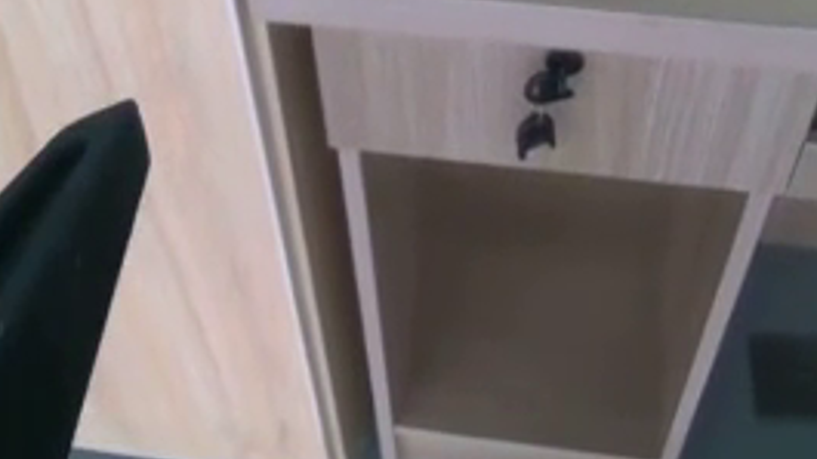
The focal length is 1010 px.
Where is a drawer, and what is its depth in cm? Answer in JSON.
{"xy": [664, 121], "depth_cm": 55.6}
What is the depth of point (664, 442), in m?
0.882
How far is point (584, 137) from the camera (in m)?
0.571
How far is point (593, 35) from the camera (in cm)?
50.1
